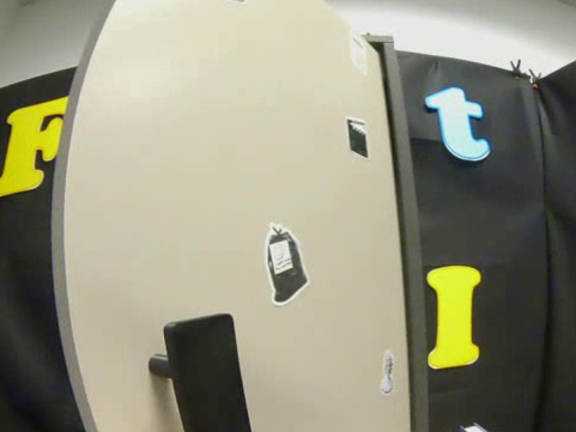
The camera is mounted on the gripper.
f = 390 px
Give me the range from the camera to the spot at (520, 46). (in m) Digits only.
1.102
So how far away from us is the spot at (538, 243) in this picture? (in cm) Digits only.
93.4
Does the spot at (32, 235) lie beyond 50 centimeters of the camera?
yes
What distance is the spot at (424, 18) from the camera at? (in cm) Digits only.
108.9
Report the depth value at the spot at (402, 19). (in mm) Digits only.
1078
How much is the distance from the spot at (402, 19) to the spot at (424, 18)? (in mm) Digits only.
82
